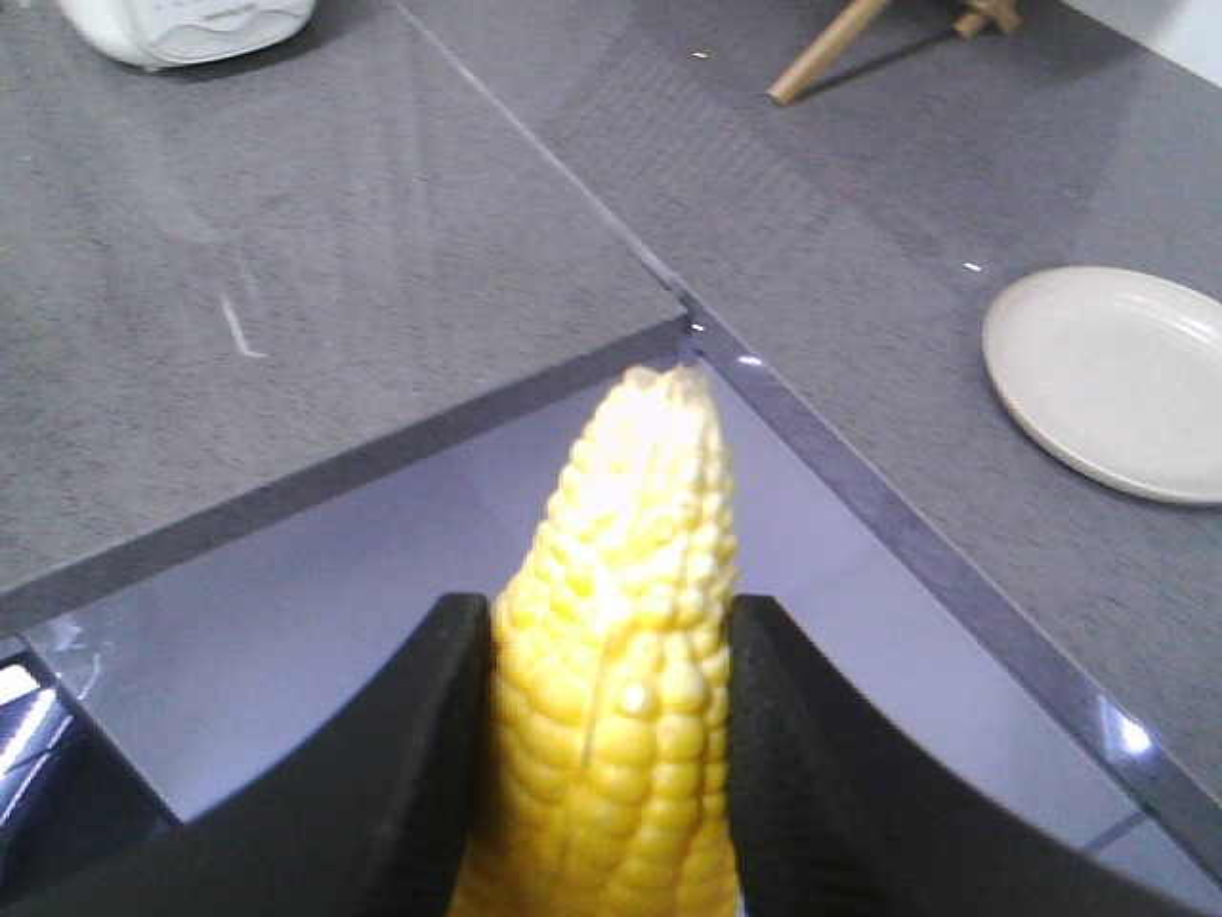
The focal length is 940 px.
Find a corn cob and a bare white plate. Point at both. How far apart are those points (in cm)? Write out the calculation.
Corn cob: at (600, 812), depth ≈ 10.0 cm
Bare white plate: at (1100, 354), depth ≈ 65.1 cm
Difference in the image plane ≈ 34.8 cm
Depth difference = 65.1 - 10.0 = 55.1 cm
Total distance = √(difference in the image plane² + depth difference²) = √(34.8² + 55.1²) = 65.2 cm
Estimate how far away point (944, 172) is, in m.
0.80
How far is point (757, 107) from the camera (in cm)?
84.9
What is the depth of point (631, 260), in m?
0.71
